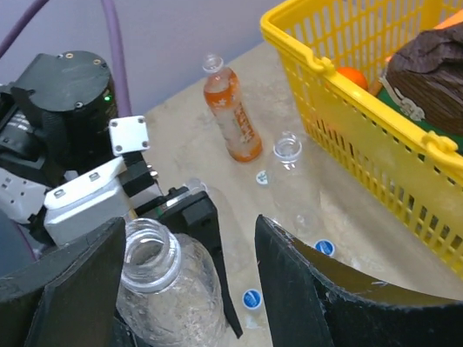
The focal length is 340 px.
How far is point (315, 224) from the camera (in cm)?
50.7
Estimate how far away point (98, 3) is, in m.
0.663
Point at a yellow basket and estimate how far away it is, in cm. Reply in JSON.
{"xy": [359, 13], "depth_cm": 51.1}
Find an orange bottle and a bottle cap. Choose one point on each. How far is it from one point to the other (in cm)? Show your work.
Orange bottle: at (222, 88), depth: about 51.2 cm
Bottle cap: at (252, 296), depth: about 49.3 cm
Difference in the image plane: about 30.8 cm
Depth difference = 51.2 - 49.3 = 1.9 cm
Total distance = sqrt(difference in the image plane^2 + depth difference^2) = sqrt(30.8^2 + 1.9^2) = 30.9 cm
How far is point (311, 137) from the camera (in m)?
0.604
